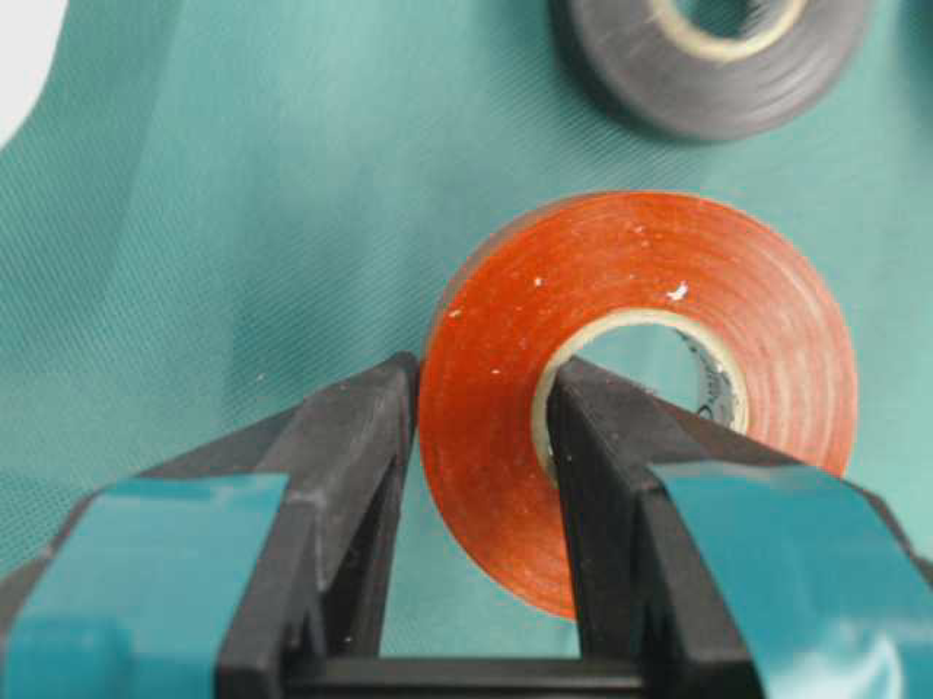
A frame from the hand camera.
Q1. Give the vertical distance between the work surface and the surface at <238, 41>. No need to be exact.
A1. 0 cm

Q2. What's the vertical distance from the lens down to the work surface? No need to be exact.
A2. 20 cm

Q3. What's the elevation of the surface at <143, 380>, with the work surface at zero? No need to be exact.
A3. 0 cm

